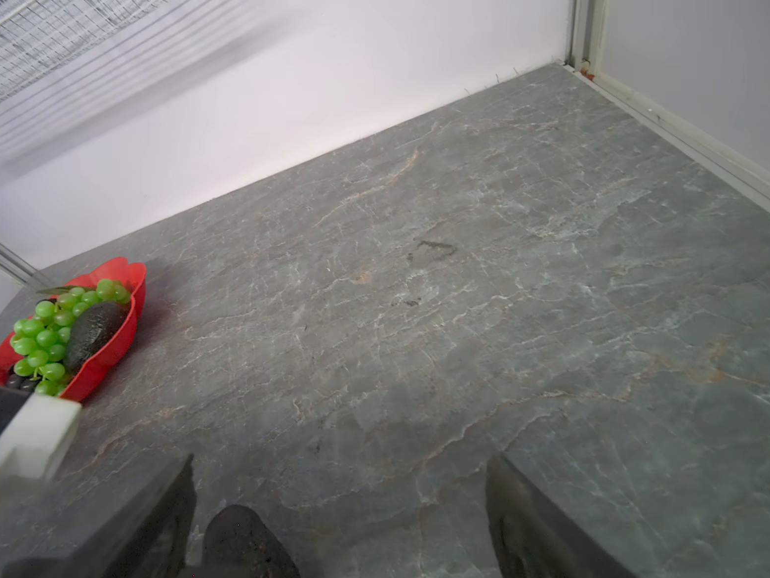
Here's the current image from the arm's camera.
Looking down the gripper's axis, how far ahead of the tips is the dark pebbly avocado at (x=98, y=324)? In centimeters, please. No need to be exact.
27 cm.

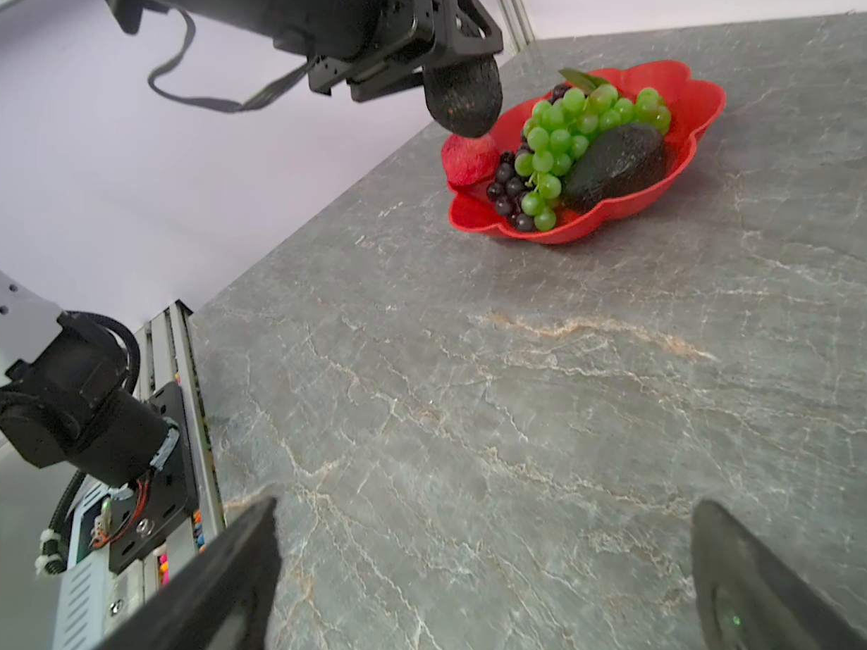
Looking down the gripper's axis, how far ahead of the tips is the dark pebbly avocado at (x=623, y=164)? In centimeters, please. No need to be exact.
29 cm.

